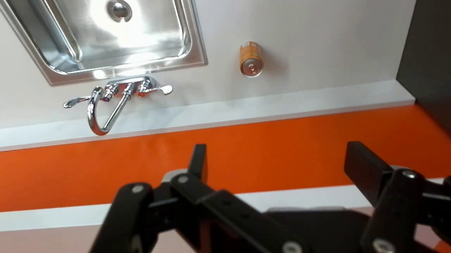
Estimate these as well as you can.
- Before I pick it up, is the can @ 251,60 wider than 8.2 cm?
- no
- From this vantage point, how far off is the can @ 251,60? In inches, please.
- 24.6 in
